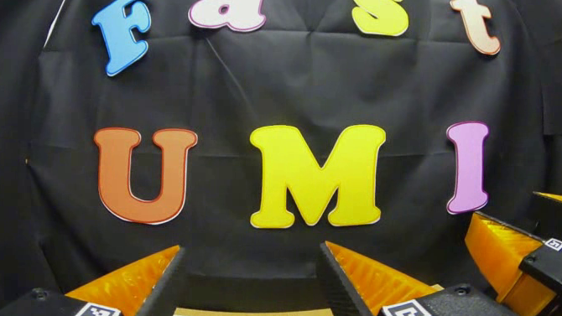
Depth estimate for point (382,162), please. Roughly is fine. Spell it out.
Answer:
Sixty-seven centimetres
Please give distance of point (415,161) from point (437,112). Roughly is fine. Spell it out.
Answer:
Seventeen centimetres
Depth estimate for point (236,38), please. Roughly is fine. Spell it out.
Answer:
Sixty centimetres
In this picture, how far from the camera is point (439,188)? Roughly is fine. Spell it out.
Answer:
Sixty-five centimetres
From this vantage point, how far off is point (294,214)? Roughly is fine. Spell it out.
Answer:
Sixty-six centimetres
Compute the norm of the vector from point (382,162) to point (294,214). Roughly is fine. Spell it out.
Answer:
Twenty-seven centimetres
